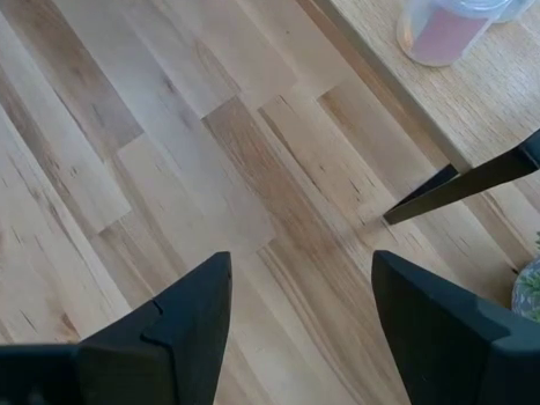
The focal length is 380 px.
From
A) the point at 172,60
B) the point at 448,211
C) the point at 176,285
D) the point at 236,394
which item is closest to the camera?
the point at 176,285

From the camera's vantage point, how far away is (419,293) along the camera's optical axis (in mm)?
79

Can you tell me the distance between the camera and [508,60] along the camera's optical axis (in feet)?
0.55

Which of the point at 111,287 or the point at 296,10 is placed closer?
the point at 111,287

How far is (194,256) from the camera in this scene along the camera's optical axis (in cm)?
30.1

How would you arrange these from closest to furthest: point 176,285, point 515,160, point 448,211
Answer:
point 176,285 < point 515,160 < point 448,211

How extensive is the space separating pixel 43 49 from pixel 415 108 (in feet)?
1.06

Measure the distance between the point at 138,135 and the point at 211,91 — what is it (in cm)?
7.2

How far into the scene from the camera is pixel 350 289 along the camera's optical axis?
0.30 meters

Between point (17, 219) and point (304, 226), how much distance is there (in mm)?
234

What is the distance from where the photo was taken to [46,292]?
29.6cm

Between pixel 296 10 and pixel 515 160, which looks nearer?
pixel 515 160

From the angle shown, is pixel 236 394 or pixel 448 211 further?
pixel 448 211

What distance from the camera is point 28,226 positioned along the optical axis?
304mm

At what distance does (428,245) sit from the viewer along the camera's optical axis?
0.992ft

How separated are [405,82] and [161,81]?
22.5 cm

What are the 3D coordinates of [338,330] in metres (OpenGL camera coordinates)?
(0.053, -0.100, -0.292)

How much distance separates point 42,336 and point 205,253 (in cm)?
14.1

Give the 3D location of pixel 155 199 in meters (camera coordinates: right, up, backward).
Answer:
(-0.093, 0.002, -0.308)

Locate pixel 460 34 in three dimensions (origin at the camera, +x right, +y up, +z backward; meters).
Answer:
(0.074, 0.065, -0.143)

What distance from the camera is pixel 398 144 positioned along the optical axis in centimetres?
31.5

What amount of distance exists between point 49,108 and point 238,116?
0.16 metres

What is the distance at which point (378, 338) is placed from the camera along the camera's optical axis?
29.2 centimetres
